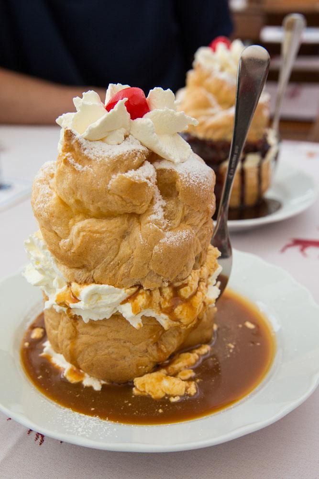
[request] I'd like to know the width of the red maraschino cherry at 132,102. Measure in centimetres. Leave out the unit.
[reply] 2.3
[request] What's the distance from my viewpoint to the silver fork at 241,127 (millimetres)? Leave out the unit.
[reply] 495
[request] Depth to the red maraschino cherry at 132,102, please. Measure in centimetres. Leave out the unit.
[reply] 43.5
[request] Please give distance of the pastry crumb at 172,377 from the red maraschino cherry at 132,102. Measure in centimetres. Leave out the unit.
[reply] 16.5
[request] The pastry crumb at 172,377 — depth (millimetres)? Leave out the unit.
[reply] 448
